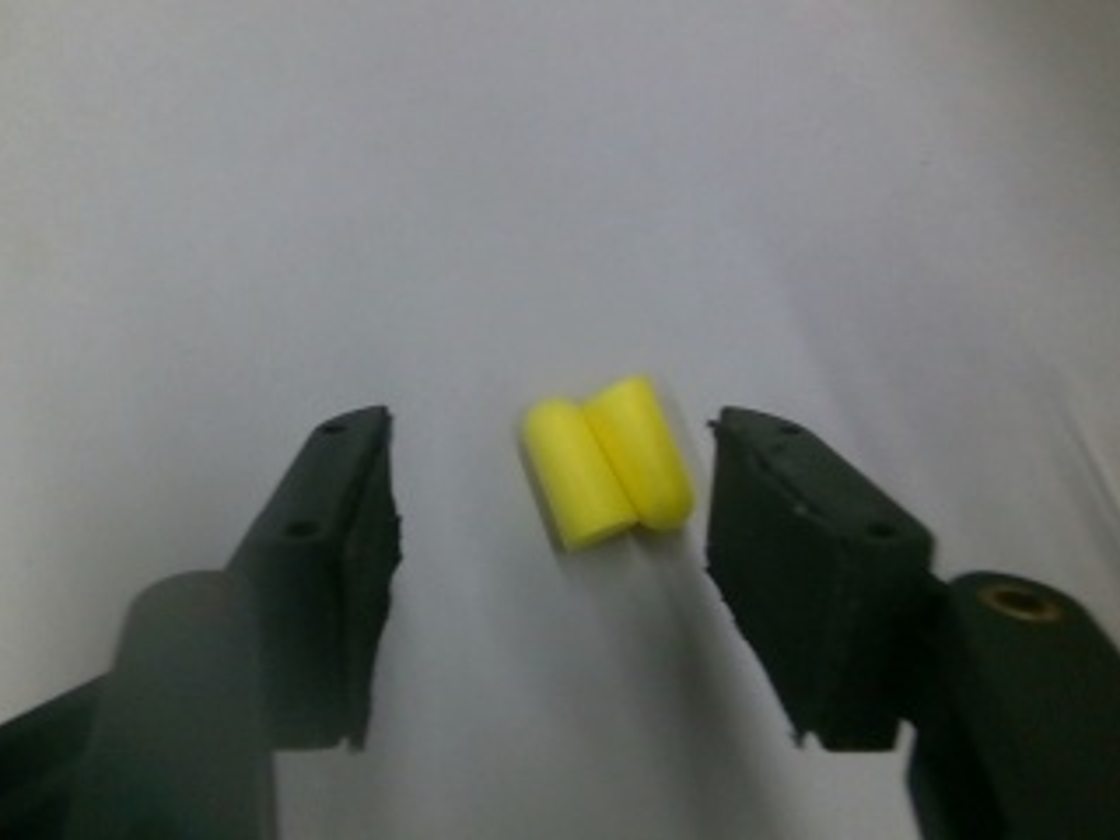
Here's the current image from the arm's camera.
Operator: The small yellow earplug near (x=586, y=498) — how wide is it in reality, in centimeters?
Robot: Approximately 1 cm.
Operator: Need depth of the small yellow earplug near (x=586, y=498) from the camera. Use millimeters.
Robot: The camera is 121 mm from the small yellow earplug near (x=586, y=498).
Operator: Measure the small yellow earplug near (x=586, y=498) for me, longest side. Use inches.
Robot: 1 in.
